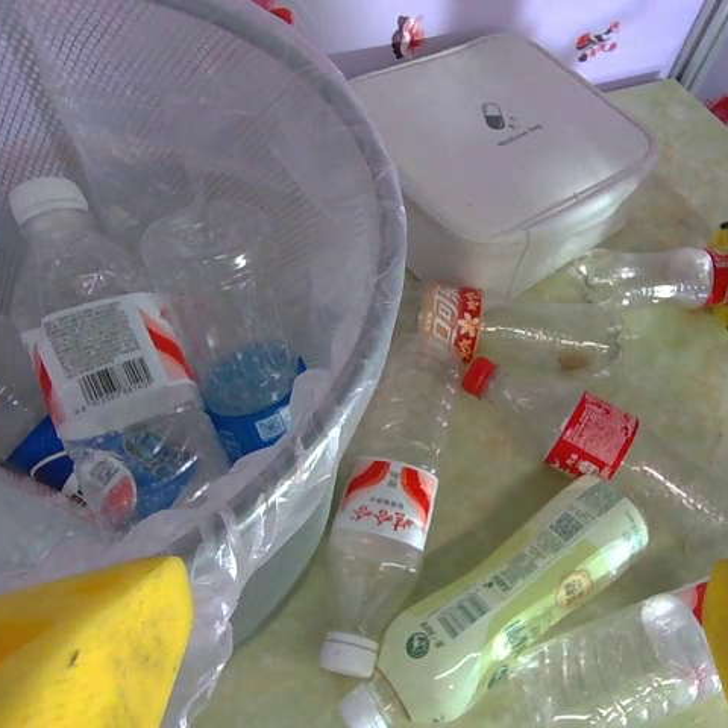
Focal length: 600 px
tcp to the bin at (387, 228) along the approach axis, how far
121 millimetres.

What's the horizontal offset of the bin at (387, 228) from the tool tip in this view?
Left by 20 millimetres.

